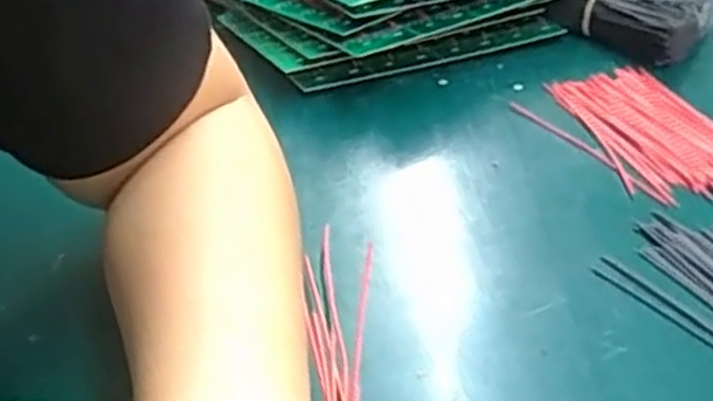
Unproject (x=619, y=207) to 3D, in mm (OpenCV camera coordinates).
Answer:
(123, 3, 416)

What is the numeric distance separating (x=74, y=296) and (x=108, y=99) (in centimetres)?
11.5

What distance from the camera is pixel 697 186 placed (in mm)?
431

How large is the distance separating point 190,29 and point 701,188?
269 millimetres

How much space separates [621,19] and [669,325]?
26.5 cm

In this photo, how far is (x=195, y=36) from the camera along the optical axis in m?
0.297

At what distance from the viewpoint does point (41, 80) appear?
26.3 cm

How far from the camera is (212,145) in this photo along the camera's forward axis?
0.982 ft

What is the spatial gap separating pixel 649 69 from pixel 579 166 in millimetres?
135

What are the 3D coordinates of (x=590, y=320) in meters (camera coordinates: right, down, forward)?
(0.093, 0.048, 0.351)

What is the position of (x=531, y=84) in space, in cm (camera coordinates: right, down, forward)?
(10.3, -7.0, 51.4)

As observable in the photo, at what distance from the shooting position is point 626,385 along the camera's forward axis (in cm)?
32.1

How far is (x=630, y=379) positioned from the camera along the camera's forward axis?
324 millimetres

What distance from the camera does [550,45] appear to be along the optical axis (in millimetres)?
562

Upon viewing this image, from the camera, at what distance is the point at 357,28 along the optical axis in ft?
1.601

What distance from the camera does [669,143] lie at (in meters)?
0.459
